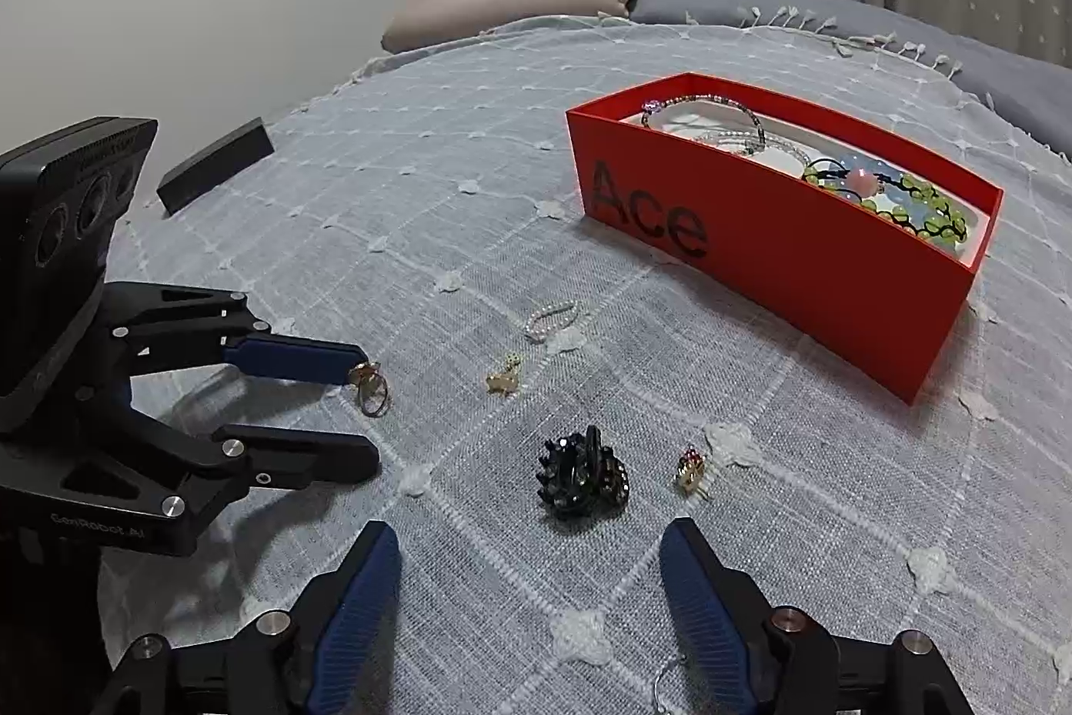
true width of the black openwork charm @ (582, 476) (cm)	2.3
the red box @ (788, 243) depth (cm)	13.5
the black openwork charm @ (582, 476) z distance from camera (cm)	12.2
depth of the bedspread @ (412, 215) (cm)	26.0
